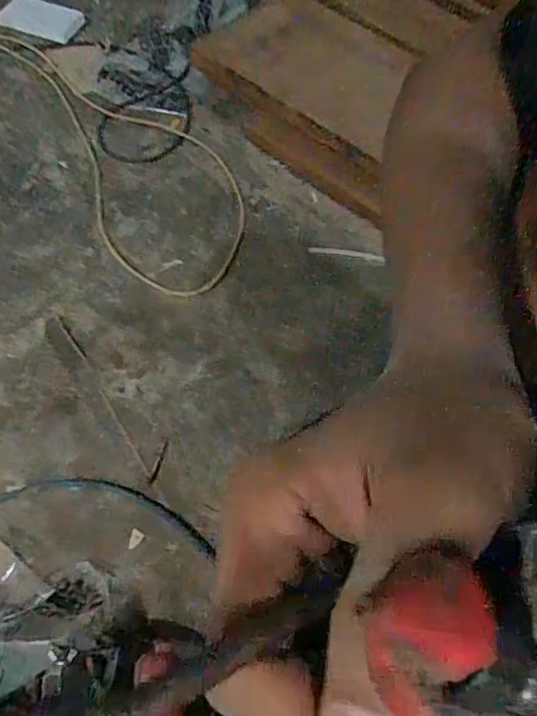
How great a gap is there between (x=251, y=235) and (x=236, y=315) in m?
0.14

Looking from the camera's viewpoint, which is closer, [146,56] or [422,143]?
[422,143]

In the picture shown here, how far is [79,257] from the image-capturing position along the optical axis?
739 mm

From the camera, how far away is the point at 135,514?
60.4 centimetres

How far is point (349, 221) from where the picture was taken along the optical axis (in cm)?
76.8

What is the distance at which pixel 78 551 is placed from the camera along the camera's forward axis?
58.3 centimetres

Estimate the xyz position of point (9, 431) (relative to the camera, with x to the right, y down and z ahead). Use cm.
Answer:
(-32.8, 9.3, 64.5)

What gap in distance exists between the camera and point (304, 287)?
0.73m

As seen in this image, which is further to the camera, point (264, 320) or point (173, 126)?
point (173, 126)

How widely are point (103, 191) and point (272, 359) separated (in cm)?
38.2

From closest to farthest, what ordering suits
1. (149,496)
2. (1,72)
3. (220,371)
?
(149,496) → (220,371) → (1,72)

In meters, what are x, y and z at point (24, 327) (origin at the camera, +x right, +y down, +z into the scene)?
(-0.332, -0.042, 0.693)

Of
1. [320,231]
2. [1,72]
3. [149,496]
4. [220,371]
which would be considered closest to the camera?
[149,496]

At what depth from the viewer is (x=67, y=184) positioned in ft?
2.58

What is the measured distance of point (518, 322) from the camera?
0.31 meters

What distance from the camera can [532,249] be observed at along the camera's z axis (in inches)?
11.59

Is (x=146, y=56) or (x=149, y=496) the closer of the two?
(x=149, y=496)

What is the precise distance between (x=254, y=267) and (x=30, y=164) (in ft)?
1.29

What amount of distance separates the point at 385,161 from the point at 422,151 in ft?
0.17

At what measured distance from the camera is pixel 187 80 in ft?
2.82

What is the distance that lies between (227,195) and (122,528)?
49.5cm

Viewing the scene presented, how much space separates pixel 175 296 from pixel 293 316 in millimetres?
170

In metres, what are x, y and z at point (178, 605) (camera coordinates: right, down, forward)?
(-0.098, 0.269, 0.554)
